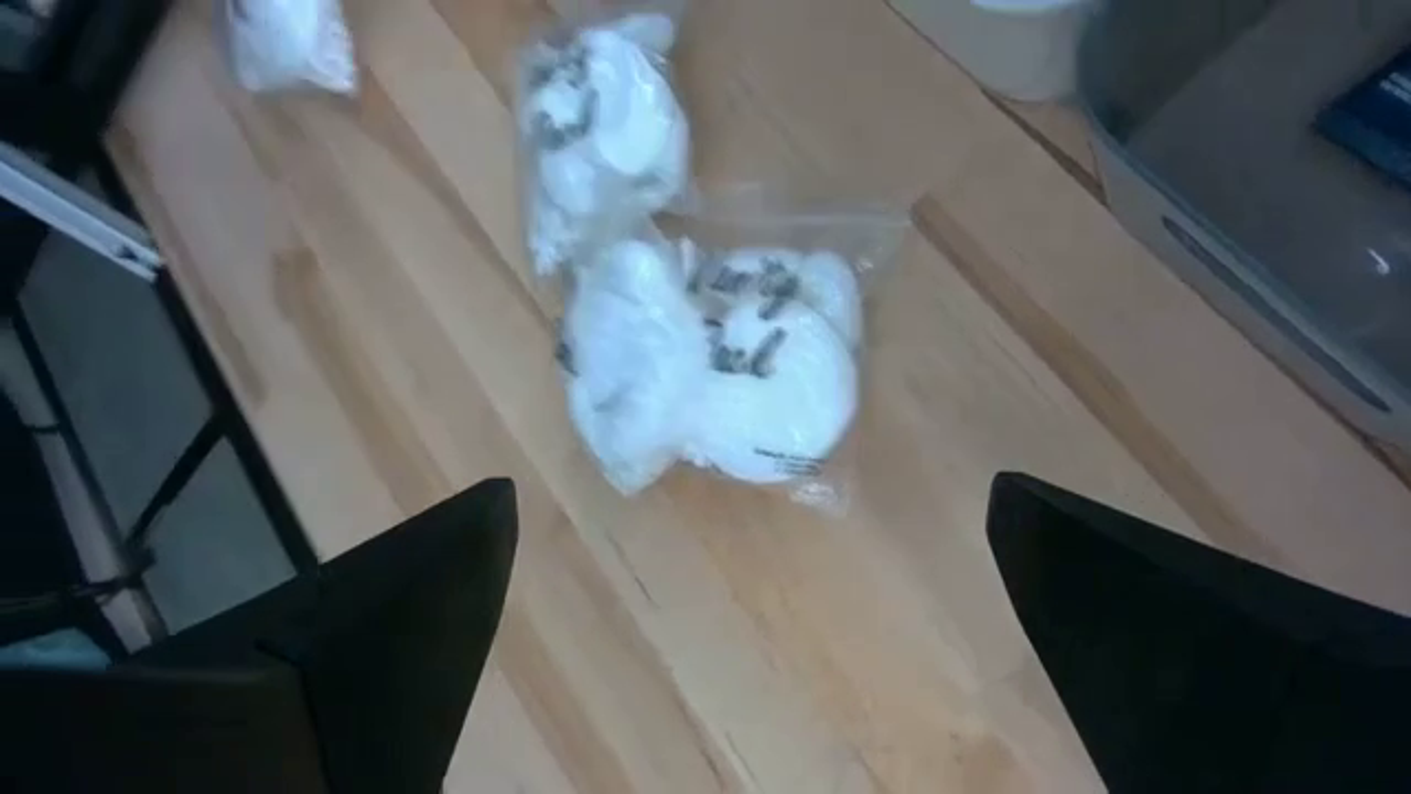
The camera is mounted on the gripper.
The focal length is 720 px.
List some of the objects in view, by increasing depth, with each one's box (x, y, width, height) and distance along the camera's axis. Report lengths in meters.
- clear plastic bin: [1080, 0, 331, 448], 0.204 m
- clear plastic bag: [560, 201, 348, 311], 0.244 m
- clear plastic bag: [516, 0, 174, 276], 0.255 m
- clear plastic bag: [225, 0, 132, 95], 0.352 m

